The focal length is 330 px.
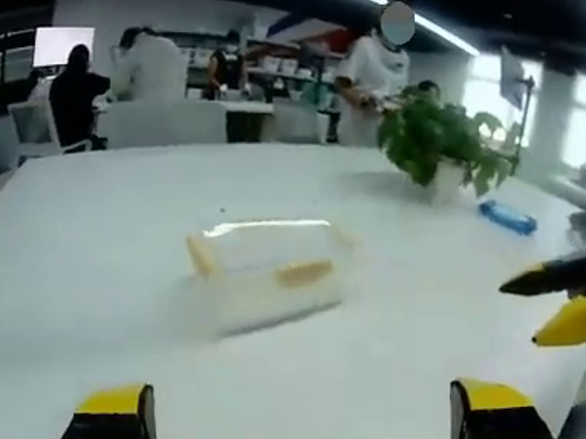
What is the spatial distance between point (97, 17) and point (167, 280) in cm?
495.3

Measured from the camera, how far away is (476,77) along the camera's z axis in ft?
14.607

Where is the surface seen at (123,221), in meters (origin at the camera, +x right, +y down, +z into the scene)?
(-0.284, 0.000, 0.492)

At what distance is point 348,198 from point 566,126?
15.052 ft

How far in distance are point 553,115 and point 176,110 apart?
4816 millimetres

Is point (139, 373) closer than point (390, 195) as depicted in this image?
Yes

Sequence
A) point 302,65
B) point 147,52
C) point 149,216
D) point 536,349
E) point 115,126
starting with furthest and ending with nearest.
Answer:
point 302,65, point 147,52, point 115,126, point 149,216, point 536,349

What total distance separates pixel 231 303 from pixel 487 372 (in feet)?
0.915

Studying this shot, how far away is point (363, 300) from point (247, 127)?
3654mm

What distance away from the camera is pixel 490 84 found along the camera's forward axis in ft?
14.019

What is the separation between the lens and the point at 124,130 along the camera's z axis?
976 mm

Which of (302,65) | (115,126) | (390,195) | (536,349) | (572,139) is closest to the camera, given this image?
(536,349)

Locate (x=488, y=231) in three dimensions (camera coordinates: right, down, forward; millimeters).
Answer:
(469, 24, 680)

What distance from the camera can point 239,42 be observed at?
4.609m

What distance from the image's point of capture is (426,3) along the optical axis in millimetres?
3581

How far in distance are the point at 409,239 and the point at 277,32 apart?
5376 millimetres

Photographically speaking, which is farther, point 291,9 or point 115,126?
point 291,9

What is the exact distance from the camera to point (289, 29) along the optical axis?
492.5cm

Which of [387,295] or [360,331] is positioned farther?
[387,295]

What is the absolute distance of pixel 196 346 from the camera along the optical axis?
278 millimetres

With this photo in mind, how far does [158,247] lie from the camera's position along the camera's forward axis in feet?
1.419

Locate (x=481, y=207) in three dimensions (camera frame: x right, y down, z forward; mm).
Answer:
(532, -40, 812)

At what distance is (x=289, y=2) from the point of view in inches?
178.26
